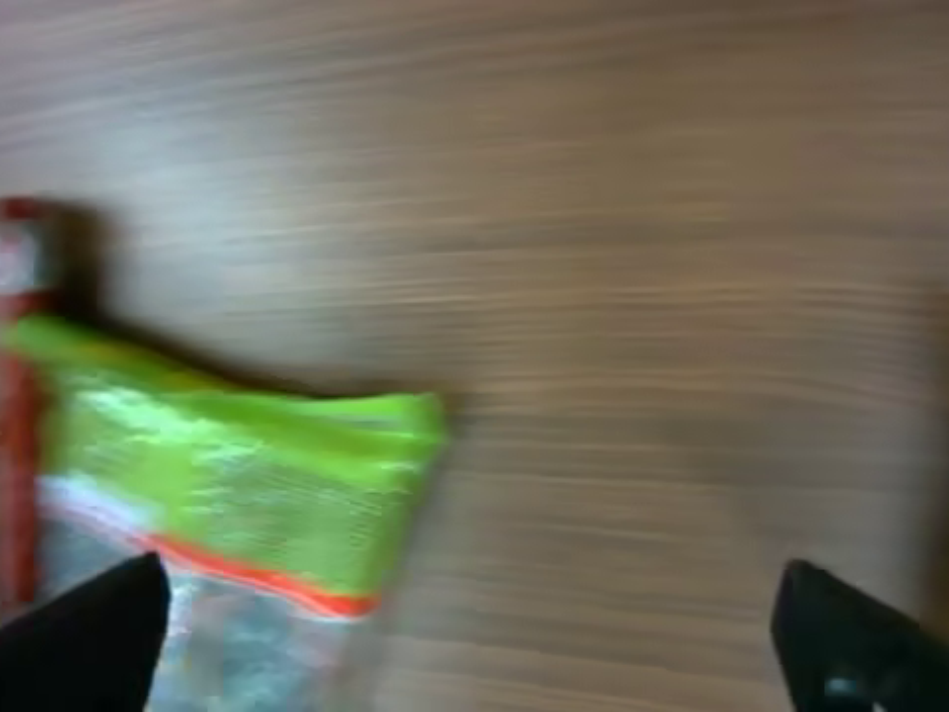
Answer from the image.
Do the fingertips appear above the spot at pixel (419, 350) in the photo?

no

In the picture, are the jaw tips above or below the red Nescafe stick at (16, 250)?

below

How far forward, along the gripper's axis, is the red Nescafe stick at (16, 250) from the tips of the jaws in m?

0.129 m

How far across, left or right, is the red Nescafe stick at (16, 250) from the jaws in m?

left by 0.149 m

